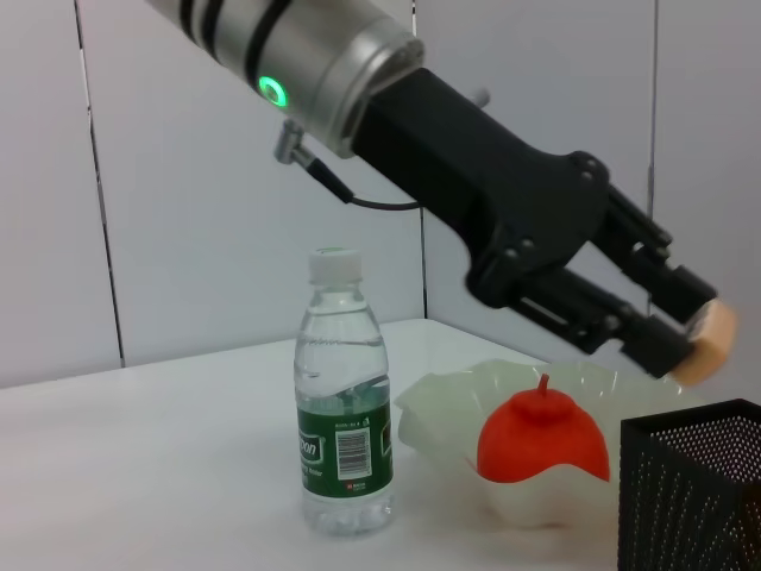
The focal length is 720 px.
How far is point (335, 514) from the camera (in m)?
0.45
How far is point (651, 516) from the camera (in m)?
0.32
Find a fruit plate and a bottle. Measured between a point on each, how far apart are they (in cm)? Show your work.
Fruit plate: at (447, 409), depth ≈ 55.5 cm
Bottle: at (341, 359), depth ≈ 43.0 cm
Offset across the image ≈ 8.9 cm
Depth offset = 55.5 - 43.0 = 12.5 cm
Total distance = √(offset across the image² + depth offset²) = √(8.9² + 12.5²) = 15.3 cm
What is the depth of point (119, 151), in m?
0.81
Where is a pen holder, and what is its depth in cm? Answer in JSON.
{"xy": [691, 463], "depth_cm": 28.9}
